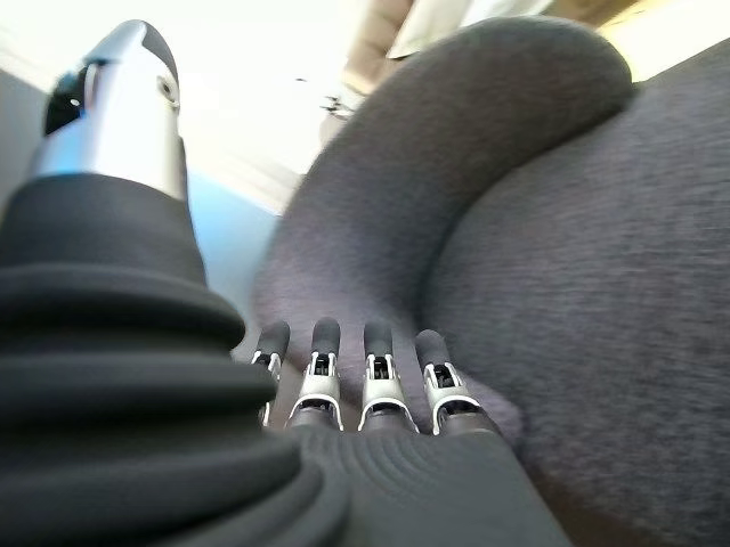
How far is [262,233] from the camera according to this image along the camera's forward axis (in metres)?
0.917

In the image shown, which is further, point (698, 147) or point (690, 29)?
point (690, 29)

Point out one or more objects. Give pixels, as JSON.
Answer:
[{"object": "chair", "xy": [479, 206]}]

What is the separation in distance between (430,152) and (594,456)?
0.602m

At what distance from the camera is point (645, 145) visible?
48.2 centimetres

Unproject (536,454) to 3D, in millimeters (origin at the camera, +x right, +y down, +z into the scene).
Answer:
(225, 228, 413)

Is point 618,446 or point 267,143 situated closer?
point 618,446

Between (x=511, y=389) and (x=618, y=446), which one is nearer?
(x=618, y=446)

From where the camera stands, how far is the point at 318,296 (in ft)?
2.303

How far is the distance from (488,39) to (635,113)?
252mm

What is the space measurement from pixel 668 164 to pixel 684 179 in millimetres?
35

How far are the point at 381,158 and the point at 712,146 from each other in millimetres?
543

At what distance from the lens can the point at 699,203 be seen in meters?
0.389

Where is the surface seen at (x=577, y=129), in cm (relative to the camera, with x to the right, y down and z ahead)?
(40.9, -21.2, 62.1)

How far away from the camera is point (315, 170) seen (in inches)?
34.80

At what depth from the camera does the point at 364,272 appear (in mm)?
802

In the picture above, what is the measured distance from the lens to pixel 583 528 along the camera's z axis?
361 millimetres

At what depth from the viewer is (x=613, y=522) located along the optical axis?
329mm
